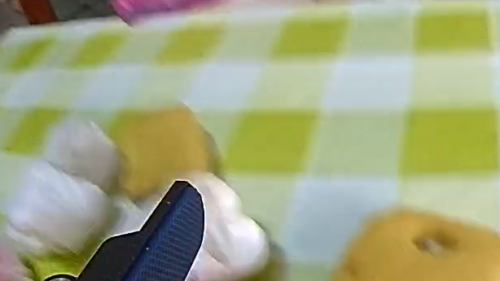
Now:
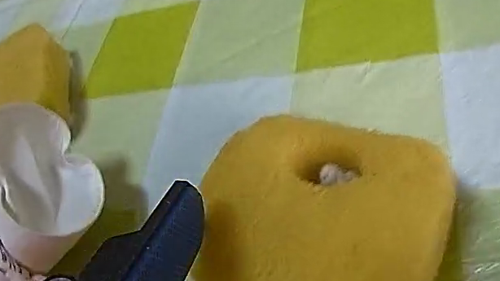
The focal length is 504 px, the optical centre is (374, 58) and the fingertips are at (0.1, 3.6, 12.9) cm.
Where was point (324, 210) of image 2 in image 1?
[428, 268]
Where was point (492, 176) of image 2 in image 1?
out of view
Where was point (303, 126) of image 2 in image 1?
[418, 217]
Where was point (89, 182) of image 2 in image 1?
[255, 239]
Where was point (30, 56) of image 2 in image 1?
[183, 133]
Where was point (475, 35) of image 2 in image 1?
out of view
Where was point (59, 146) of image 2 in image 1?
[231, 207]
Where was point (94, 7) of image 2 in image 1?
[222, 96]
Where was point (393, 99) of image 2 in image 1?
[471, 204]
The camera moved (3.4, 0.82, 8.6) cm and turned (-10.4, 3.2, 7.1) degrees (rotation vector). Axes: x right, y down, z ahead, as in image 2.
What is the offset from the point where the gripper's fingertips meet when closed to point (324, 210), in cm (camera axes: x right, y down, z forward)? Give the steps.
Same point in image 1: (428, 268)
Lens distortion: too large to triangulate
Estimated depth ~ 11.6 cm
Right of the camera = (x - centre x) * depth / focal length = (324 - 374) * 11.6 / 504 = -1.2 cm
Down from the camera = (y - centre y) * depth / focal length = (210 - 58) * 11.6 / 504 = 3.5 cm
Offset = (right, down, depth) - fingertips = (-1.2, 3.5, 11.6) - (0.1, 3.6, 12.9) = (-1.3, -0.1, -1.3) cm
Between the fingers? yes
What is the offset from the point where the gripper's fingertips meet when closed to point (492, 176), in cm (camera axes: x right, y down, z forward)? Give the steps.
Same point in image 1: out of view, so can't triangulate
Estimated depth ~ 14.8 cm
Right of the camera ~ 3.6 cm
Down from the camera ~ 3.6 cm
Offset = (right, down, depth) - fingertips = (3.6, 3.6, 14.8) - (0.1, 3.6, 12.9) = (3.5, 0.0, 1.9) cm
Between the fingers? no
